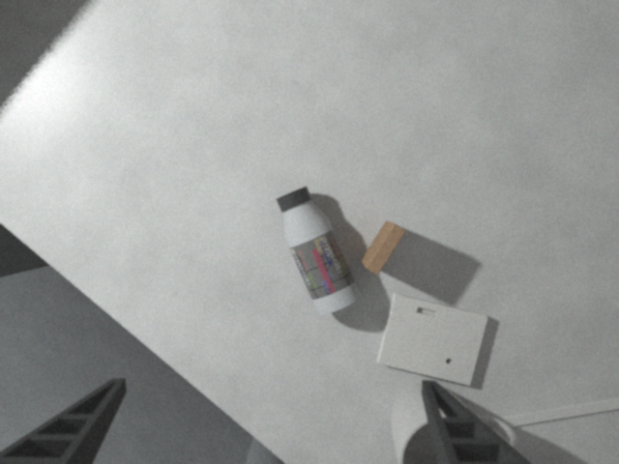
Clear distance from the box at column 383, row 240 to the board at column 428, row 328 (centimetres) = 3.2 cm
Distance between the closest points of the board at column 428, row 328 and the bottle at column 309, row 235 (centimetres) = 3.2 cm
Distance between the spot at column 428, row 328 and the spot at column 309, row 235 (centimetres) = 14.3 cm
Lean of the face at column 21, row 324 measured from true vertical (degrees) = 0°
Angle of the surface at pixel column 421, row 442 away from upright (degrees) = 90°
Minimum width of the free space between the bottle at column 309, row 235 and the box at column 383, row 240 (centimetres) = 1.3 cm
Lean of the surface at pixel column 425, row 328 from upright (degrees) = 90°
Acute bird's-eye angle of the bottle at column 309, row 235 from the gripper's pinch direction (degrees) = 67°
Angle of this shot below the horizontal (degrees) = 87°
